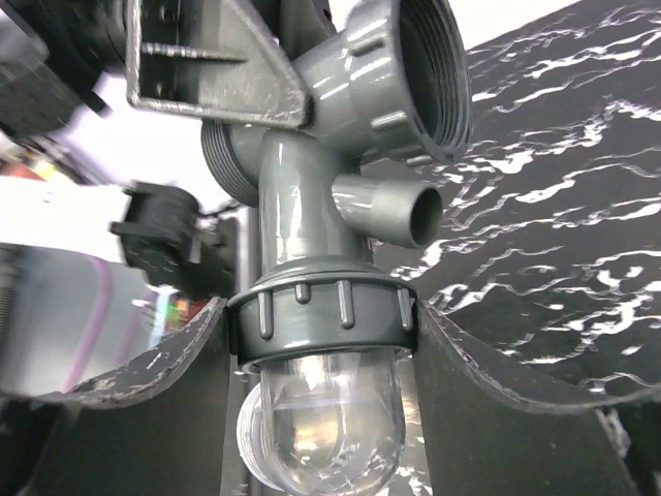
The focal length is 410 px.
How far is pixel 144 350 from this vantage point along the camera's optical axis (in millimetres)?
490

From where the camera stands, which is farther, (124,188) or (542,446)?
(124,188)

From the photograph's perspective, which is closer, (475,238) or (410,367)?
(410,367)

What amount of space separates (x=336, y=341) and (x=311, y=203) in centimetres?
5.1

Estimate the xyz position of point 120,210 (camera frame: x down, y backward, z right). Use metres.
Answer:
(-0.040, -0.385, -0.205)

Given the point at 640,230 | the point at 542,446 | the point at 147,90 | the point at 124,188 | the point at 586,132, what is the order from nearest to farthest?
the point at 542,446, the point at 147,90, the point at 640,230, the point at 124,188, the point at 586,132

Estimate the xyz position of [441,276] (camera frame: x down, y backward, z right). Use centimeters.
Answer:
(2.3, -39.7, 10.5)

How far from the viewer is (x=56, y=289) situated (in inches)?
24.68

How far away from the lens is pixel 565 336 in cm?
32.5

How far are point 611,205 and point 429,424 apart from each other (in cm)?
36.1

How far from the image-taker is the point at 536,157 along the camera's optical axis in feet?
1.415

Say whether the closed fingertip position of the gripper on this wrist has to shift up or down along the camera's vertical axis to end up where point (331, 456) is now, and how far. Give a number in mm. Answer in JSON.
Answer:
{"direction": "down", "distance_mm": 39}

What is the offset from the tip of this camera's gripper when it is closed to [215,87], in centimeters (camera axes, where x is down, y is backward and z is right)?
(-8.7, -1.6, -4.7)

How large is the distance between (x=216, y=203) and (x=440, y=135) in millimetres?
485

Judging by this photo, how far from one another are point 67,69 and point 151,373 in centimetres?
24.9

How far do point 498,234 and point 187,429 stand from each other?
1.235 feet

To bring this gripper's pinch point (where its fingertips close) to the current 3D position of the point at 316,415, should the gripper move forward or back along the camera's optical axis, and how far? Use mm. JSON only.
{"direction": "back", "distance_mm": 30}

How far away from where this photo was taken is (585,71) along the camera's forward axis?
0.472 metres

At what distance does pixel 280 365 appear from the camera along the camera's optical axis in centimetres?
12.7

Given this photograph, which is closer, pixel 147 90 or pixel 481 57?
pixel 147 90

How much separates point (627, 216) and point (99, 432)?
16.90 inches

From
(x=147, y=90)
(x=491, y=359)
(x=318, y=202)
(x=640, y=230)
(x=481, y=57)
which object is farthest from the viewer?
(x=481, y=57)

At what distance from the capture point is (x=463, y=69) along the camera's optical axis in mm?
163

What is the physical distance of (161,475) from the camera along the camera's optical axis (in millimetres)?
70

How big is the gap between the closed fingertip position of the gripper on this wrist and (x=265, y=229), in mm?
37

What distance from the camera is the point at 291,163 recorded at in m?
0.150

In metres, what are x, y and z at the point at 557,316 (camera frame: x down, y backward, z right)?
(0.054, -0.336, 0.186)
